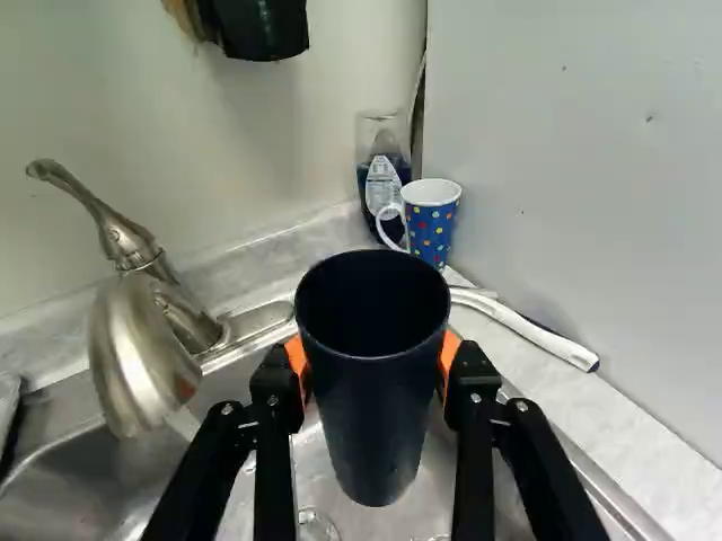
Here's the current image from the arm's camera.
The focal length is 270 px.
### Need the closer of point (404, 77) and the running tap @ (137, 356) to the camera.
The running tap @ (137, 356) is closer.

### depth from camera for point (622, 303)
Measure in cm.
I'd say 27.8 cm.

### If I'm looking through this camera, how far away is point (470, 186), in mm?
I'd say 393 mm.

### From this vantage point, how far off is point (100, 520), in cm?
It's about 35.3 cm away.

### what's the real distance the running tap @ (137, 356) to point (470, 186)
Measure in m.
That's roughly 0.409 m.

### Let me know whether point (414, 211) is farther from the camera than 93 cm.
No

